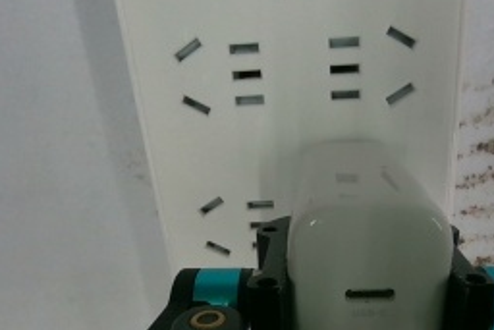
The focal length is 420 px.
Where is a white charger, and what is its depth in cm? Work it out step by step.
Position in the image: (369, 236)
Endpoints: (294, 282), (446, 282)
Apparent size = 446 - 294 = 152 px
Actual size ≈ 2.8 cm
Depth = focal length · actual size / apparent size = 420 · 2.8 / 152 = 7.7 cm
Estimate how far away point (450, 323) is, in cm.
8.0
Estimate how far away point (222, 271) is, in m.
0.088
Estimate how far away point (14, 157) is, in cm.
14.6
